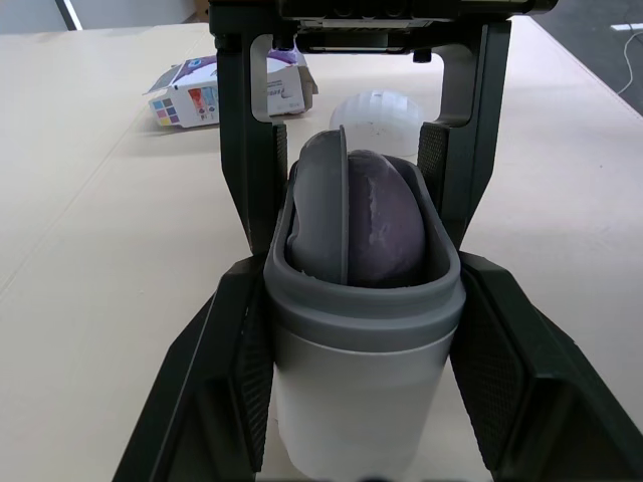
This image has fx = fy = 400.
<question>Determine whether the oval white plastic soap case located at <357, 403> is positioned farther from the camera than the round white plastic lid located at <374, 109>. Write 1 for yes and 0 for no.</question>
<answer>0</answer>
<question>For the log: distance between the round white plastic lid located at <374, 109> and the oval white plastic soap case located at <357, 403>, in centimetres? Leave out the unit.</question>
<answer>22.2</answer>
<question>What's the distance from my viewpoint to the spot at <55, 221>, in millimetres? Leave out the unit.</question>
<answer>253</answer>
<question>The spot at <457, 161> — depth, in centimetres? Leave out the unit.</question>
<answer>10.0</answer>
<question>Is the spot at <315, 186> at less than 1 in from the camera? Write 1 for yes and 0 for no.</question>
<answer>0</answer>
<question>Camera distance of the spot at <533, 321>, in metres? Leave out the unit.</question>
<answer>0.065</answer>
